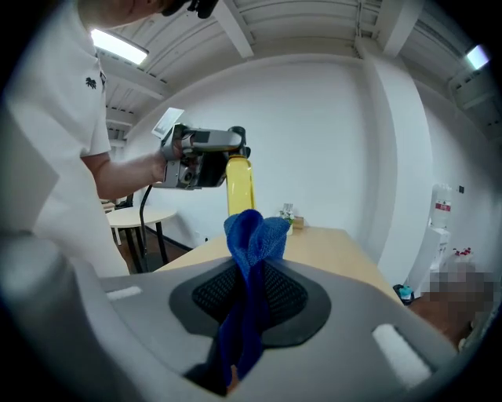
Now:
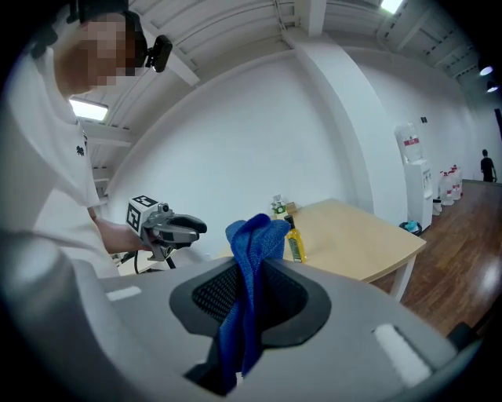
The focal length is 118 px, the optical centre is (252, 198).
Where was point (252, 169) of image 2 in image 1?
[274, 167]
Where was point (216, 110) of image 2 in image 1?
[259, 91]
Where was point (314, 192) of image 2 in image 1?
[328, 217]
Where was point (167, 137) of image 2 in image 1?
[200, 103]
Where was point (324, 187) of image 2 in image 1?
[340, 216]
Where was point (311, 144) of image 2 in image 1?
[346, 165]
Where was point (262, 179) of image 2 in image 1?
[280, 181]
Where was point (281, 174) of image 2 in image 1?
[302, 184]
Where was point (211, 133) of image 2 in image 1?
[246, 112]
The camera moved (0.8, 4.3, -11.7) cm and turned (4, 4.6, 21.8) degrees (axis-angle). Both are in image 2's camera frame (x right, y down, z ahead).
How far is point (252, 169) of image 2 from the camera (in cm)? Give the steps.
Same point in image 1: (274, 167)
Lens distortion: small
With the camera's turn undone = (274, 167) rotated by (-4, -4.6, -21.8) degrees = (253, 172)
Disparity in y = 172 - 169 = 3 px, too small to triangulate
Estimated depth ≈ 123.9 cm
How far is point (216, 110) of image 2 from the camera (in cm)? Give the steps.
Same point in image 1: (259, 91)
Lens distortion: too large to triangulate
Estimated depth ≈ 121.0 cm
